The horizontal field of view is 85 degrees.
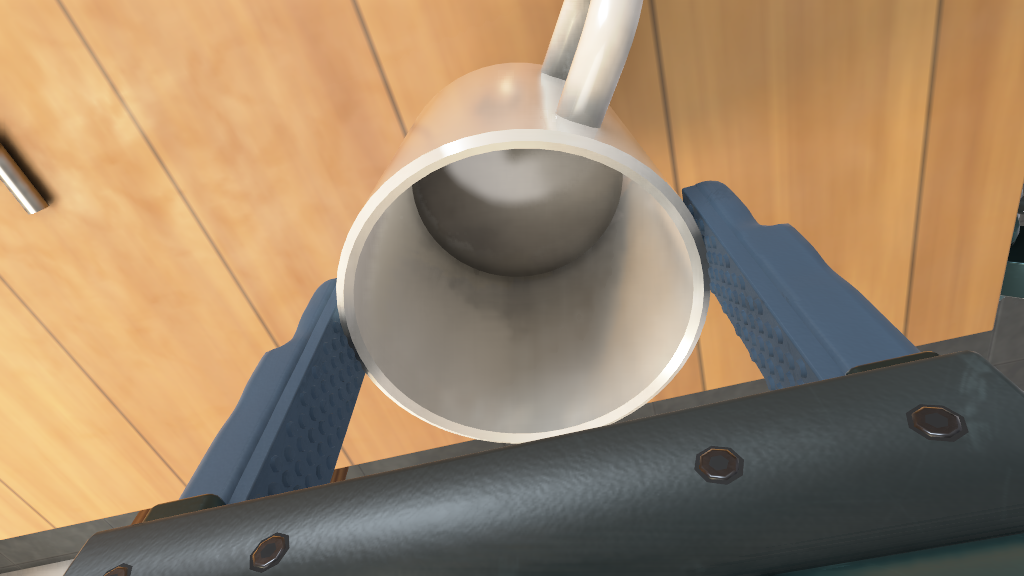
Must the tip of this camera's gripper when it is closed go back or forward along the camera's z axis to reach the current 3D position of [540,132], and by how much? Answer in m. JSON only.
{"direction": "back", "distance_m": 0.039}

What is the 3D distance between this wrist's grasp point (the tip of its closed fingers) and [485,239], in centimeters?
7.0

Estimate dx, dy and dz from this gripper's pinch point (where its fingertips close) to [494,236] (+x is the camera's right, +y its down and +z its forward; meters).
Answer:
(-0.009, -0.014, 0.067)

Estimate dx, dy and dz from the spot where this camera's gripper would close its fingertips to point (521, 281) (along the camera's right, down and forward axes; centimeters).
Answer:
(0.2, 0.4, 7.3)

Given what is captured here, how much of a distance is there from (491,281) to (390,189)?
108mm

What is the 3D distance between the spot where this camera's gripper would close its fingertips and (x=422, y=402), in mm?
46

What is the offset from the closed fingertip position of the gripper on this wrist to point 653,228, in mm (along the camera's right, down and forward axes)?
(40, -11, 15)

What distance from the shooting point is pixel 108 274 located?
33.0 cm

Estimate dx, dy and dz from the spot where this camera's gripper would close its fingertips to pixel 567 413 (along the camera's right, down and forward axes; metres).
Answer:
(0.014, 0.043, 0.009)

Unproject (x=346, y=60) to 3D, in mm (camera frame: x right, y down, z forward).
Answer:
(-80, -109, 270)

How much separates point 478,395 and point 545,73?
3.94 inches

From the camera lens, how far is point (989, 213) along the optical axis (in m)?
0.316

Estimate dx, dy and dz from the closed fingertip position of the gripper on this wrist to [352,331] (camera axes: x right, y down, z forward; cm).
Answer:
(-4.1, 1.7, -1.5)

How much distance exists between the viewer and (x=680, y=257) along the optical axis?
14.1 cm

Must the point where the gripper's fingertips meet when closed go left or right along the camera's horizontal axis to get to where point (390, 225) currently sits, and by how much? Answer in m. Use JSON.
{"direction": "left", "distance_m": 0.039}

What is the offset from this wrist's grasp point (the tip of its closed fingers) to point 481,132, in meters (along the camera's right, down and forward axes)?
(-0.008, -0.025, -0.038)

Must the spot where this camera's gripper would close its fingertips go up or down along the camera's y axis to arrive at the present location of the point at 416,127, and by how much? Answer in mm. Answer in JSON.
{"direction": "up", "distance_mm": 38}

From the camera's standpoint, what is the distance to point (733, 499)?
0.053m

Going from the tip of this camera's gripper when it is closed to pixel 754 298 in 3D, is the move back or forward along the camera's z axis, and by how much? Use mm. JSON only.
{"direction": "back", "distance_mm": 51}

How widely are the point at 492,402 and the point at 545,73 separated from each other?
0.101 m
